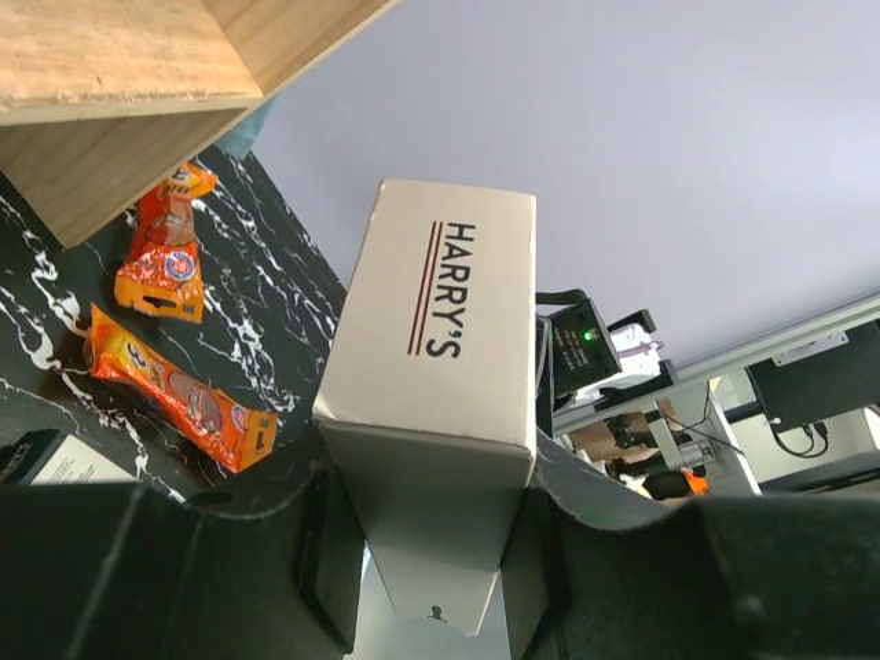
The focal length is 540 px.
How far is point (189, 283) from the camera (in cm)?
47.7
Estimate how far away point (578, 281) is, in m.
0.812
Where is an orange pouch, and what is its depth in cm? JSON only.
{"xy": [234, 433], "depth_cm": 46.0}
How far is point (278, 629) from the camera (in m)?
0.065
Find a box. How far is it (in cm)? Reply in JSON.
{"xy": [422, 411], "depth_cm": 7.9}
